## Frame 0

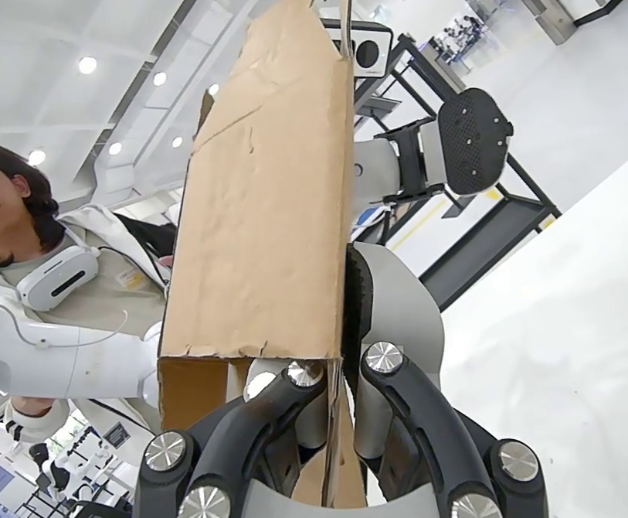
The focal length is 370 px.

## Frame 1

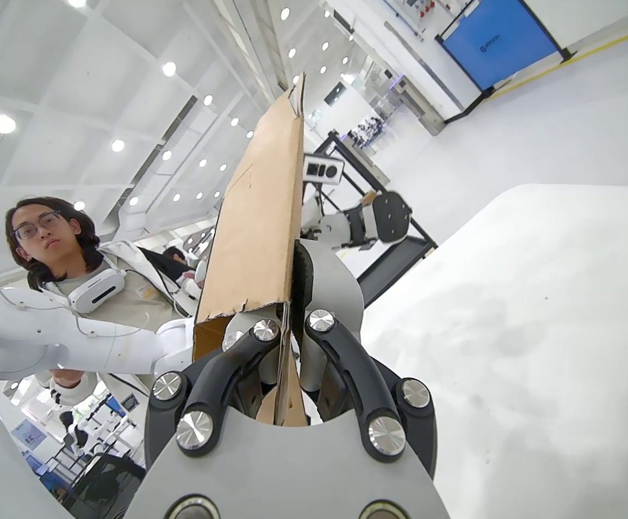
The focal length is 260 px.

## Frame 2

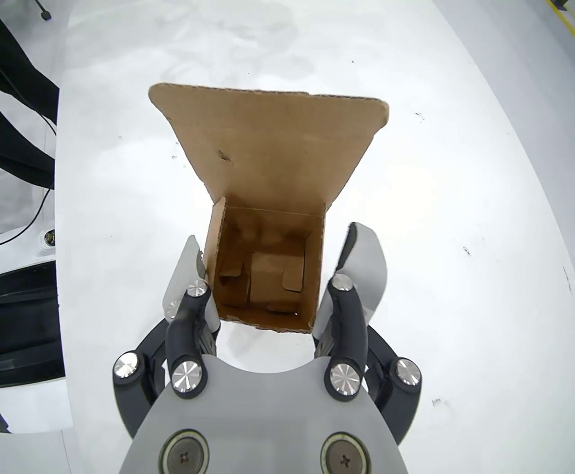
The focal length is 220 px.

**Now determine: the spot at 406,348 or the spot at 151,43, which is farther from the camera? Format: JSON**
{"value": "spot at 151,43"}

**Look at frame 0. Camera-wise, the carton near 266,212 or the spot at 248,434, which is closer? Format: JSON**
{"value": "spot at 248,434"}

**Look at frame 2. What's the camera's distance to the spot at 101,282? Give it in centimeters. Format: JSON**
{"value_cm": 22.5}

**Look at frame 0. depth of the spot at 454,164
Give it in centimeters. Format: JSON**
{"value_cm": 21.6}

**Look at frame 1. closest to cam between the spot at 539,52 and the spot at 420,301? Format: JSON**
{"value": "spot at 420,301"}

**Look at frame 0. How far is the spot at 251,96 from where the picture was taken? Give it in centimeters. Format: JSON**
{"value_cm": 13.6}

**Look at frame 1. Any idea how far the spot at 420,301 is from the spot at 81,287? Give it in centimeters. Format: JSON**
{"value_cm": 83.7}

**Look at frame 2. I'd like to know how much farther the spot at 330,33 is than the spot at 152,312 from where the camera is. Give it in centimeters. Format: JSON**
{"value_cm": 7.2}

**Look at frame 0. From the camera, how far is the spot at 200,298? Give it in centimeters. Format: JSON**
{"value_cm": 11.8}

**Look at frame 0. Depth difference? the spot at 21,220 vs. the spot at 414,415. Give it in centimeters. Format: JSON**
{"value_cm": 73.4}

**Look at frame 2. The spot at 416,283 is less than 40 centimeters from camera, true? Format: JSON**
{"value": true}

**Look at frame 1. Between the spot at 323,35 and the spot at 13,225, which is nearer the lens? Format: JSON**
{"value": "spot at 13,225"}

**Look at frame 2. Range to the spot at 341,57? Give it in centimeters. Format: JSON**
{"value_cm": 28.1}

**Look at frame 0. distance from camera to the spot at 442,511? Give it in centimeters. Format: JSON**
{"value_cm": 5.7}

